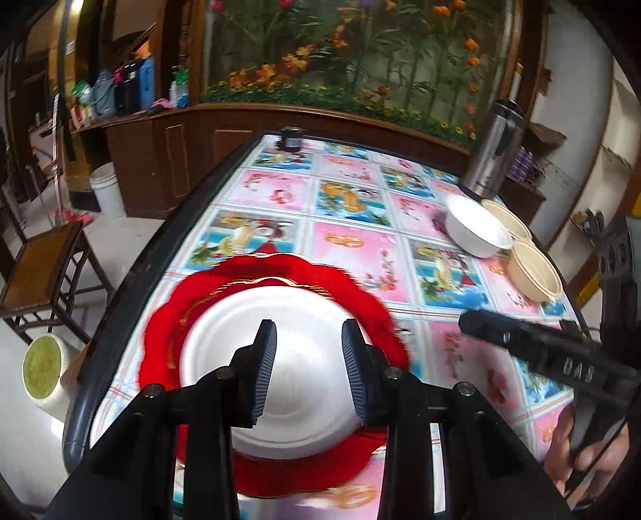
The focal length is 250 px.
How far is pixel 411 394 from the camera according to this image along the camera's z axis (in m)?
0.07

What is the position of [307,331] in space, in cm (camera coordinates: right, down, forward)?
(0.0, 5.2, 18.1)

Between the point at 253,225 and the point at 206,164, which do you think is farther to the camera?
the point at 206,164

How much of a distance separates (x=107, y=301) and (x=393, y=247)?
128.0cm

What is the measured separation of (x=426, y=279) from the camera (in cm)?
30.8

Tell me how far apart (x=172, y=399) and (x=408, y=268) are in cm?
31.3

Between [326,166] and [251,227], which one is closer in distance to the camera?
[251,227]

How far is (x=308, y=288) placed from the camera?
230 mm

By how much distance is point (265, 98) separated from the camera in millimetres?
1121

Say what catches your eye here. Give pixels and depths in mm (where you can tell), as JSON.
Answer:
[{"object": "white plate", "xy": [224, 333], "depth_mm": 175}, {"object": "red scalloped plate", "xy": [168, 320], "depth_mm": 177}, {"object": "steel flask", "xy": [492, 147], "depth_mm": 454}, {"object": "tabletop", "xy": [353, 248], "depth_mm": 332}, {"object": "white bowl", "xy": [476, 228]}]

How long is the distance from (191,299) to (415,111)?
4.952 feet

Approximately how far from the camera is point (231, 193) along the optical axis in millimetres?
394

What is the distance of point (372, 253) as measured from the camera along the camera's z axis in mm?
329

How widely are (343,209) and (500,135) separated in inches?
19.00

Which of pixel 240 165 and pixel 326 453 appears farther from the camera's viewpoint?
pixel 240 165

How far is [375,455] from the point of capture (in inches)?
5.84

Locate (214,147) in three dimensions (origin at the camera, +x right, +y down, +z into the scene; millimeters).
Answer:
(-560, -688, 1287)

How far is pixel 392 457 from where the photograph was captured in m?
0.04
